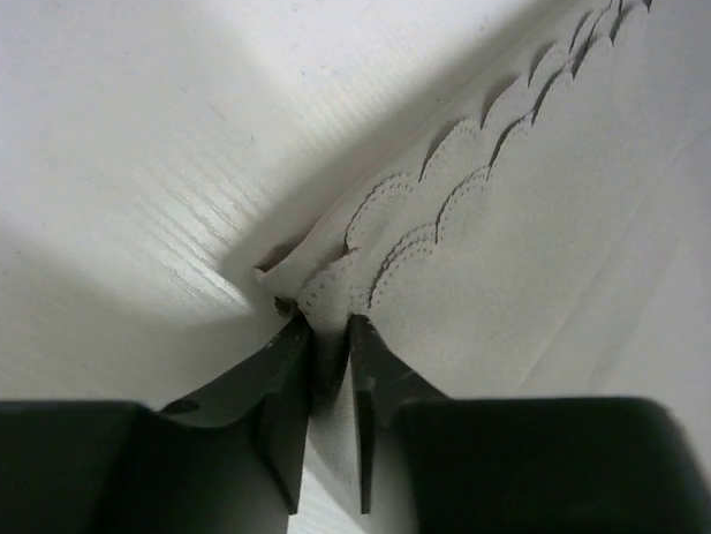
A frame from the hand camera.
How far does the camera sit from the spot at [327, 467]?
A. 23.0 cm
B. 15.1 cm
B
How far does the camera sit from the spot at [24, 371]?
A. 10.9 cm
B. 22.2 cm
A
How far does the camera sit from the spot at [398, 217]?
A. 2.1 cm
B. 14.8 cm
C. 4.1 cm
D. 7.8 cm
B
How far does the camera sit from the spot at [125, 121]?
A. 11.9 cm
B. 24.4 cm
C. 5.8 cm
A
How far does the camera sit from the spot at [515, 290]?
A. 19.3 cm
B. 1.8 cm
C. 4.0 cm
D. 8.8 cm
A
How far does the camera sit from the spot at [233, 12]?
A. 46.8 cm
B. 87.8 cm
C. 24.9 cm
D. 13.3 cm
D
